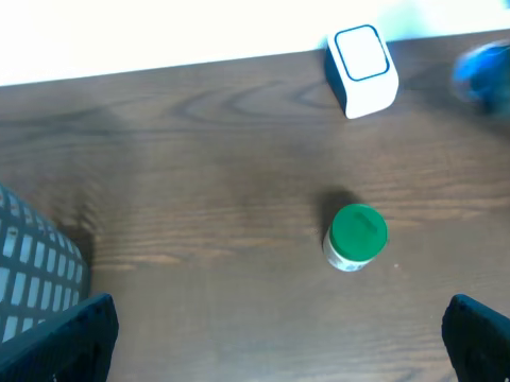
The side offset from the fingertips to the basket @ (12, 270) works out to 22.4 cm to the left.
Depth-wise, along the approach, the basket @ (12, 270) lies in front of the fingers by 15.8 cm.
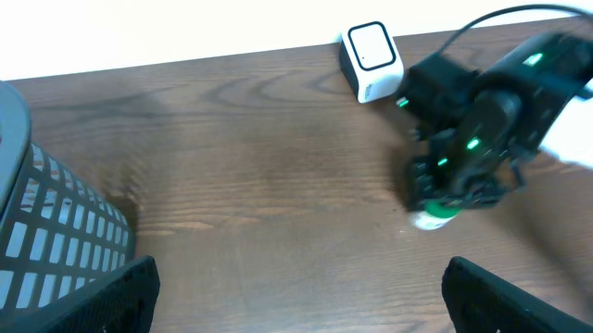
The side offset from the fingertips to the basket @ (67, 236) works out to 22.4 cm to the left.
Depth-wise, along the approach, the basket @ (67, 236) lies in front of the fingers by 15.8 cm.
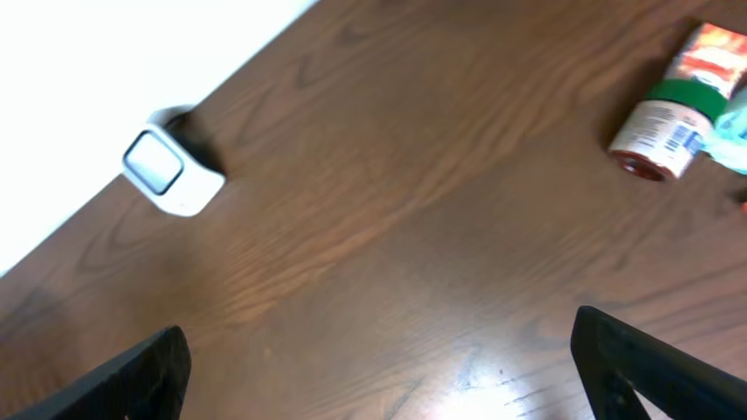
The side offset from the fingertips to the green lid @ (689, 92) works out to 30.1 cm to the right.
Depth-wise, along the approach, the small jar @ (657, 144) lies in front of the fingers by 27.7 cm.
